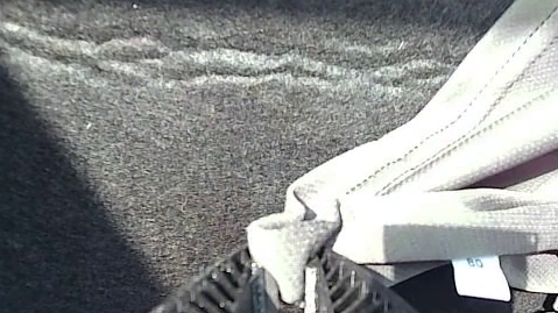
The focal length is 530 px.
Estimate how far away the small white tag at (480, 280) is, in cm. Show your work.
Real span ~ 1.2 cm
Edges: (479, 257), (482, 297)
Span in pixels = sqrt((482 - 479)**2 + (297 - 257)**2) = 40 px
Depth = focal length * real span / span in pixels = 530 * 1.2 / 40 = 15.9 cm
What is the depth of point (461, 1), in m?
0.152
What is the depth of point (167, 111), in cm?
16.2
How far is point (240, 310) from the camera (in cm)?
10.4
